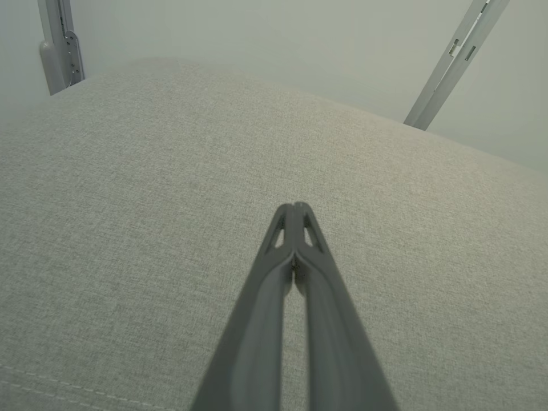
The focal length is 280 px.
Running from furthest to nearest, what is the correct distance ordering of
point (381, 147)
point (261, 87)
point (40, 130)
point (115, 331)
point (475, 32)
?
point (475, 32) > point (261, 87) > point (381, 147) > point (40, 130) > point (115, 331)

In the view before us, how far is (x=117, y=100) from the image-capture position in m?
0.318

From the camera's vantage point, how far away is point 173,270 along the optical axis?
19.0cm

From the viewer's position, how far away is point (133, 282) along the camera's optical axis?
180 millimetres

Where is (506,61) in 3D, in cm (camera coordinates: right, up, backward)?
(57.8, 35.8, -64.2)

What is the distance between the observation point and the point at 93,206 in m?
0.208

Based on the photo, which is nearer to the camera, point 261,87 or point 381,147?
point 381,147

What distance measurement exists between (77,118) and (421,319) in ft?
1.194

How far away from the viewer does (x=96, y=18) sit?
2.380 feet

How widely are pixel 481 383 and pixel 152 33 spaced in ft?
3.052

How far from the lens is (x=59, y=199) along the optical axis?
0.206 m

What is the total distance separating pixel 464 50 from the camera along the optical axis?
647mm

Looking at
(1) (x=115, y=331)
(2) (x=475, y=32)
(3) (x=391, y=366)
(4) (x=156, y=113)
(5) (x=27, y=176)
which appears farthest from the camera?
(2) (x=475, y=32)

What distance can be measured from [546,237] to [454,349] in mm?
233

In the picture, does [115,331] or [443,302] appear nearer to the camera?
[115,331]

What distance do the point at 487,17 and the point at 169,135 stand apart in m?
0.770

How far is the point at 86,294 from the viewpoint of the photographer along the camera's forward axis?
17.1 centimetres

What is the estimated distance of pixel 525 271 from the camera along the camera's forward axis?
261 mm

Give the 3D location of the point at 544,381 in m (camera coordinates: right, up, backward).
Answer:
(0.206, -0.135, -0.197)

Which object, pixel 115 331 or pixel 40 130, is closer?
pixel 115 331

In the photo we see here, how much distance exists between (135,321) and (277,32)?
2.402ft

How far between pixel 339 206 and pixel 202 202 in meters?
0.125

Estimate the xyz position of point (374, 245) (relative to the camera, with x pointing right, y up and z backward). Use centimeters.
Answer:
(8.8, -3.4, -24.1)
